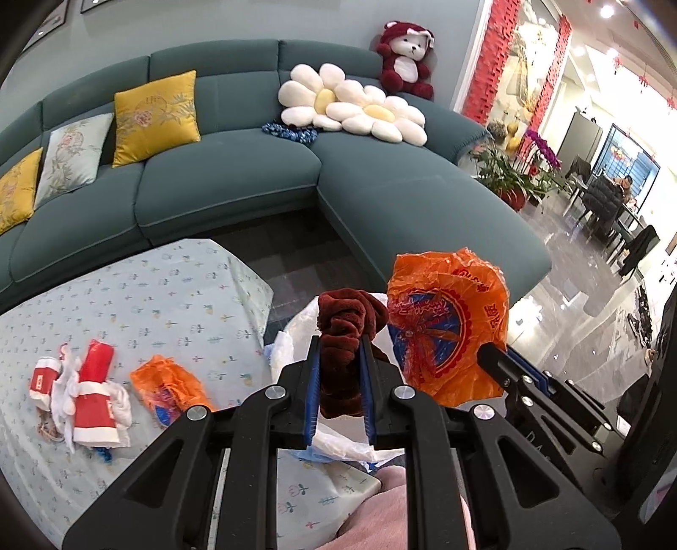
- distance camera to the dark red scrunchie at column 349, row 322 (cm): 12.0
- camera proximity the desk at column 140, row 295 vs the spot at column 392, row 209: desk at column 140, row 295
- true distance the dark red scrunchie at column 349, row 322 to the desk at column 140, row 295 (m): 0.443
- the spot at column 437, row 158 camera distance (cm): 109.3
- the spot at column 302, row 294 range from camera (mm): 989
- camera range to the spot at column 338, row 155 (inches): 37.1
